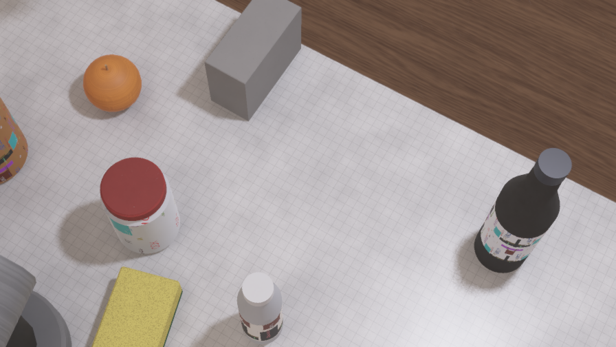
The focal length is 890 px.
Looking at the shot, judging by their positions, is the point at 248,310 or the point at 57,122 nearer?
the point at 248,310

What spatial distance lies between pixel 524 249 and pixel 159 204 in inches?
14.96

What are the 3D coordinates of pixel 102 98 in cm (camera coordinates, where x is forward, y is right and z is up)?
(102.7, -23.8, 8.7)

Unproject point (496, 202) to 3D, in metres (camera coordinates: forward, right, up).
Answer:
(0.905, 0.191, -0.030)

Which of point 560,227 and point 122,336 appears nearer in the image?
point 122,336

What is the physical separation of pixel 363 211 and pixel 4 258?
41.2 cm

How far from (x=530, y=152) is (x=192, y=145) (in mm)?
880

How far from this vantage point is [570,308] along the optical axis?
3.221 feet

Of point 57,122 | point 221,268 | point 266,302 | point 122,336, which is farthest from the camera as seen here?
point 57,122

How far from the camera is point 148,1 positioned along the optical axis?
1138 mm

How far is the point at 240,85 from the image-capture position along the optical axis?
996 millimetres

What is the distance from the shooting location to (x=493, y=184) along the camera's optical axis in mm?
1041

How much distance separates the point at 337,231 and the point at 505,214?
0.702 ft

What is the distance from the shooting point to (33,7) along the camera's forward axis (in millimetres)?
1132

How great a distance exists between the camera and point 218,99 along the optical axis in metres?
1.07

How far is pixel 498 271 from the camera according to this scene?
0.99 m

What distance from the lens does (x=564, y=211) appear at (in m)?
1.03
